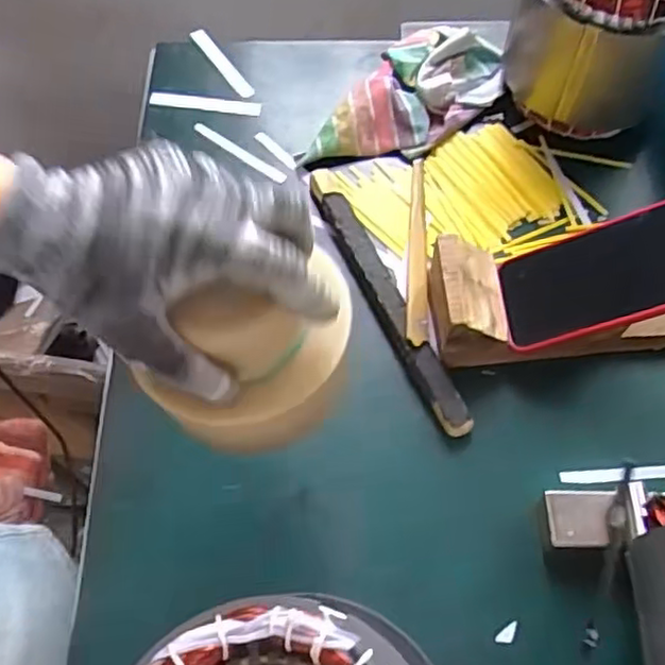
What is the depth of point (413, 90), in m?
0.65
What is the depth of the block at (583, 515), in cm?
48.1
